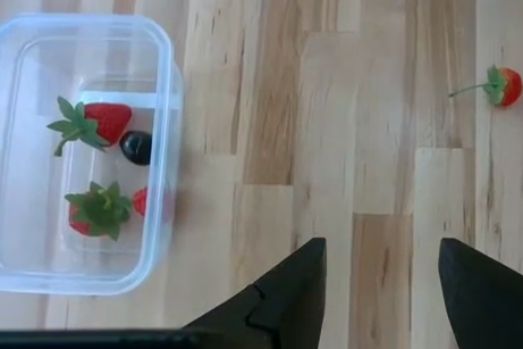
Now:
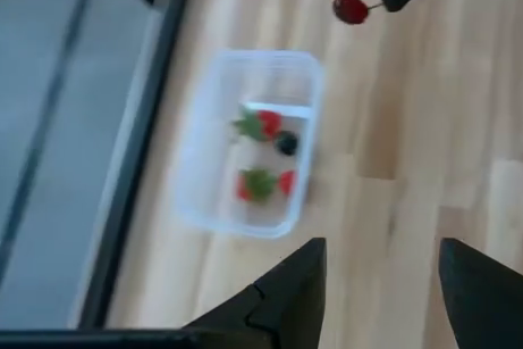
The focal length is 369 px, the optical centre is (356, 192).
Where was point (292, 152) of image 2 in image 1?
[146, 161]
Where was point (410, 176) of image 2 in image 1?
[313, 179]
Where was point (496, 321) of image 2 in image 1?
on the gripper
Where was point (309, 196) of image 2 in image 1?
[178, 219]
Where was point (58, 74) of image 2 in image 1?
out of view
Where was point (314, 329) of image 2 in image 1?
on the gripper
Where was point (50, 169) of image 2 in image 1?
out of view
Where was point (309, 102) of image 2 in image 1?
[167, 87]
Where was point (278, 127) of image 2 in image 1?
[125, 126]
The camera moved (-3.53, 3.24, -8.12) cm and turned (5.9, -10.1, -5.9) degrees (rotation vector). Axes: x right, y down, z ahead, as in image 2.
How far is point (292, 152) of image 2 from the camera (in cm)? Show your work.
In image 1: (146, 161)
Lens distortion: small
With the camera's turn undone = (146, 161) rotated by (-5.9, 10.1, 5.9) degrees = (228, 184)
Disparity in x = 228 - 292 = -64 px
Pixels from centre = 228 - 356 = -128 px
Depth = (focal length × move right - pixels from centre × move ahead) / disparity = (369 × (-3.53) - (-128) × (-8.12)) / (-64) = (-1302.57 - 1039.36) / (-64) = -2341.93 / (-64) = 36.6 cm
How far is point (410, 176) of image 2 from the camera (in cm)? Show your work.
In image 1: (313, 179)
Lens distortion: small
With the camera's turn undone = (313, 179) rotated by (-5.9, 10.1, 5.9) degrees = (378, 216)
Disparity in y = 216 - 176 = 40 px
Pixels from centre = 216 - 192 = 24 px
Depth = (focal length × move down - pixels from centre × move ahead) / disparity = (369 × 3.24 - 24 × (-8.12)) / 40 = (1195.56 - (-194.88)) / 40 = 1390.44 / 40 = 34.8 cm
